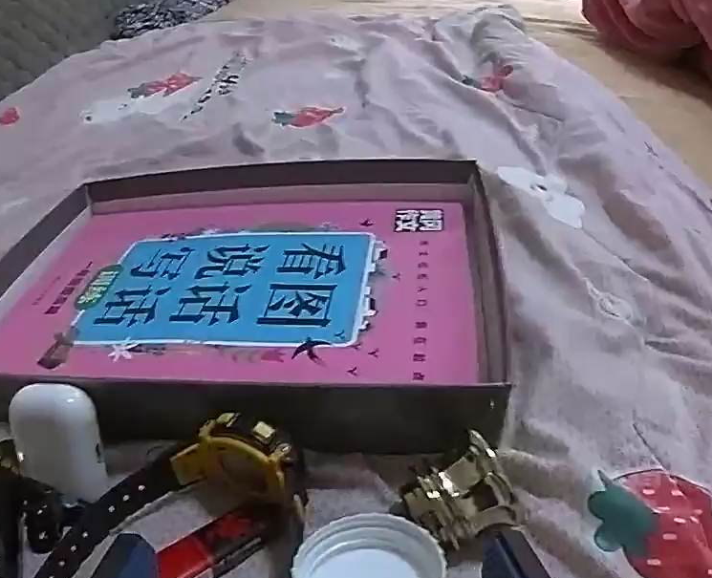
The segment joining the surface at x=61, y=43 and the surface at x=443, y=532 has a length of 1338 mm.
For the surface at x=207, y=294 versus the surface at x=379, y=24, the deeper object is the surface at x=379, y=24.
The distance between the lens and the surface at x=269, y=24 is 991 mm.
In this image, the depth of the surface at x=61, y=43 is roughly 1131 mm.
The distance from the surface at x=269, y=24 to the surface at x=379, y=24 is 222 mm.
